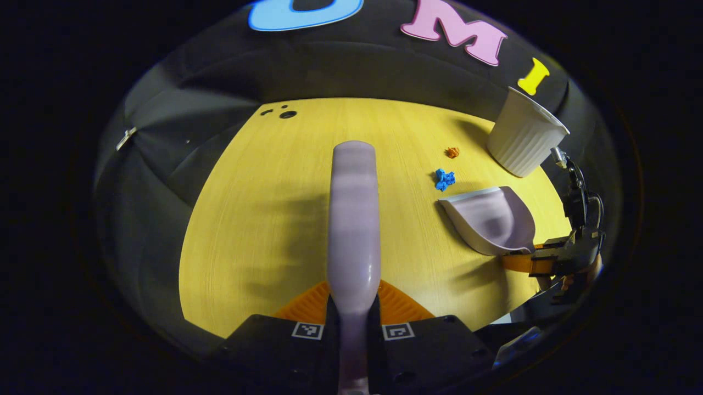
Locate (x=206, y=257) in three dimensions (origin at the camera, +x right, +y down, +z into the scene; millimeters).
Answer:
(-252, 110, 213)

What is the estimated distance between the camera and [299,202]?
28.3 centimetres

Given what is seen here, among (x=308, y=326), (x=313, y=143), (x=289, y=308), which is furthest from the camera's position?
(x=313, y=143)

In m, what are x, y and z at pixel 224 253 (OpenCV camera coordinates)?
(-0.208, 0.097, 0.222)

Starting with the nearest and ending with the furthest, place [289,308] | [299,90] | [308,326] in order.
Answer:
[308,326] → [289,308] → [299,90]

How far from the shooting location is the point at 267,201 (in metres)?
0.28

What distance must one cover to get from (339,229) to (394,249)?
0.523 ft

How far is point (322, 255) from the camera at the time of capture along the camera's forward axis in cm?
23.5

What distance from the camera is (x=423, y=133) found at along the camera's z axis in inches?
16.36

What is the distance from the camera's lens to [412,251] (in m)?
0.24

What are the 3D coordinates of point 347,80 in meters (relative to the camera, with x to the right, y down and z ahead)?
(-0.014, -0.430, 0.427)

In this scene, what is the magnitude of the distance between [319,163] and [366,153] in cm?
21.4

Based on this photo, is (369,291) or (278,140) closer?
(369,291)

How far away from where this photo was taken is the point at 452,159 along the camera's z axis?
36.4 centimetres

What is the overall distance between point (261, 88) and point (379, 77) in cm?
38.8

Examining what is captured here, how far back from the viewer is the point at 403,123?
1.444 feet

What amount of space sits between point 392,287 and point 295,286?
0.15 metres

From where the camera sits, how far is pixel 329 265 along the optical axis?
4.32 inches

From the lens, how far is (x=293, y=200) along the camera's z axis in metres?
0.28

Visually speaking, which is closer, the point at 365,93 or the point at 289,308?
the point at 289,308

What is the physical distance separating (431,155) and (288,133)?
0.35 metres

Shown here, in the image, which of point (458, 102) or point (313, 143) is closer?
point (313, 143)

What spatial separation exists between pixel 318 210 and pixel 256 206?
0.377ft
